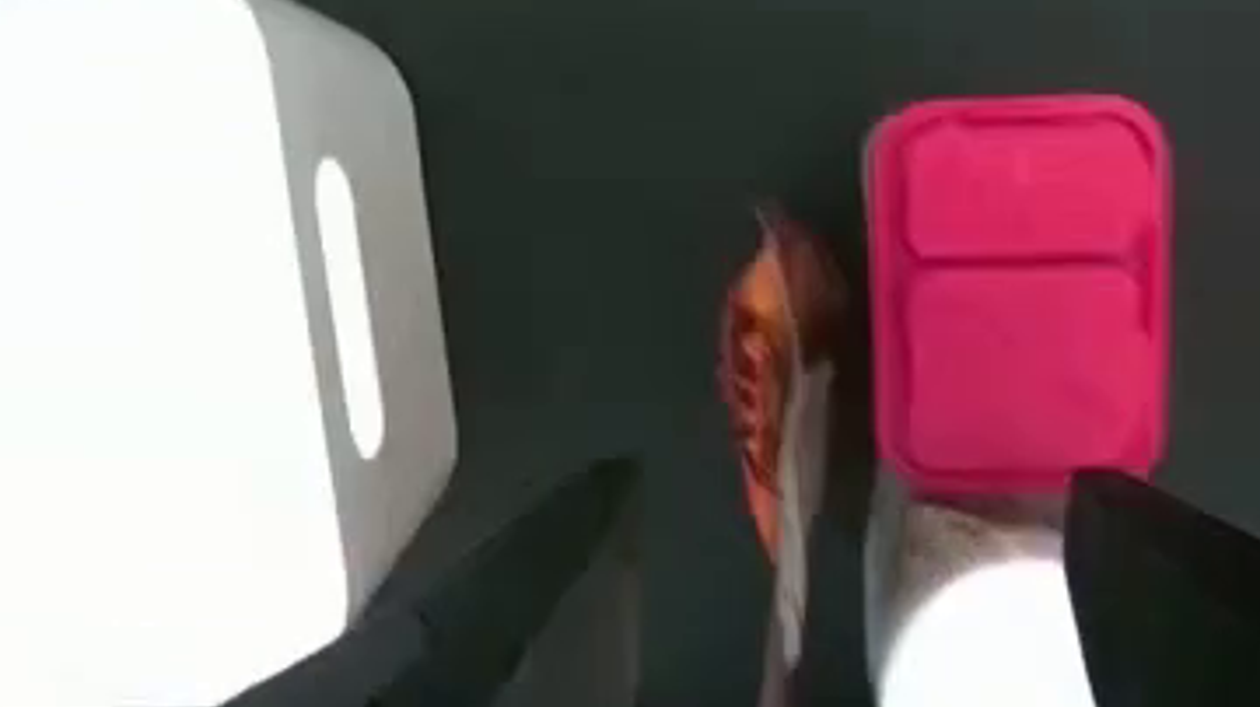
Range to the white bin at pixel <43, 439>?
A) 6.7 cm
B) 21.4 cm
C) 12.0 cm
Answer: B) 21.4 cm
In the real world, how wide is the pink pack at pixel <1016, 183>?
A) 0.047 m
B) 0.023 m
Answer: A) 0.047 m
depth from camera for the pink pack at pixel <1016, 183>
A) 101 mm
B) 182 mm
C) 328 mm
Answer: B) 182 mm
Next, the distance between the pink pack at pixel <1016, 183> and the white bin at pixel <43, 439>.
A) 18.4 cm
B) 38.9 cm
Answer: A) 18.4 cm
